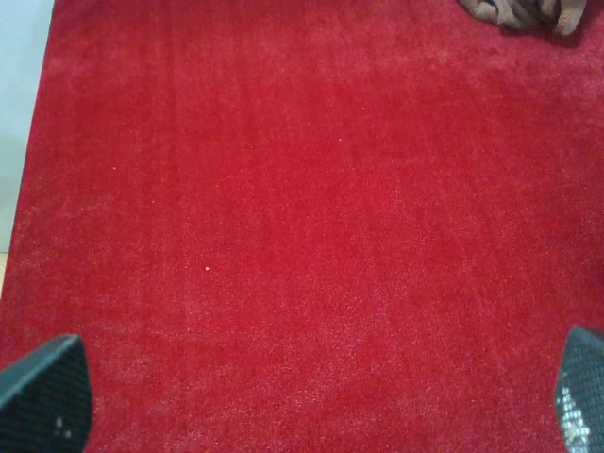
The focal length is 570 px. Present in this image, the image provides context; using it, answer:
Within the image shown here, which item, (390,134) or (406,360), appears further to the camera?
(390,134)

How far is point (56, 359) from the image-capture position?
105 millimetres

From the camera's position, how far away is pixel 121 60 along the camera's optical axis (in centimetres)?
51.3

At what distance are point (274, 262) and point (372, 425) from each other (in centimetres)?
12.2

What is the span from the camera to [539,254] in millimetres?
387

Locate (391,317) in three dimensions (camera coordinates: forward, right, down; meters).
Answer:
(0.367, 0.058, 0.060)

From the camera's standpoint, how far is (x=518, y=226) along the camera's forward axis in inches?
15.68

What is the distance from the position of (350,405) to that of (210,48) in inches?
13.19

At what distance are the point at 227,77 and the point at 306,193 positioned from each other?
143mm

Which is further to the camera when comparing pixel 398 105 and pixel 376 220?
pixel 398 105

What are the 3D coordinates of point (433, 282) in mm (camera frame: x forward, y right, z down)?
(379, 87, 39)

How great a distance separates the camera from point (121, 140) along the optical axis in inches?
18.14

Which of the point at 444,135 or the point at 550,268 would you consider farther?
the point at 444,135

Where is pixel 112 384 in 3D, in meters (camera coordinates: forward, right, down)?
(0.355, -0.115, 0.099)

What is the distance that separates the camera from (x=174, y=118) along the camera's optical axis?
1.541 ft

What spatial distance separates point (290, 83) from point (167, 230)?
0.552ft

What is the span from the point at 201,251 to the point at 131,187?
82 millimetres

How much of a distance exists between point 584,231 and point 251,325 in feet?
0.77

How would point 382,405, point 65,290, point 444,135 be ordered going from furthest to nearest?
point 444,135
point 65,290
point 382,405

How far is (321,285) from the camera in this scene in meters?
0.38

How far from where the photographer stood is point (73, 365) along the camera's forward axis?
11.1cm

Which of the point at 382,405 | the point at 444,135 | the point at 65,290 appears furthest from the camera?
the point at 444,135

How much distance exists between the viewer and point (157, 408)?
34.7 cm
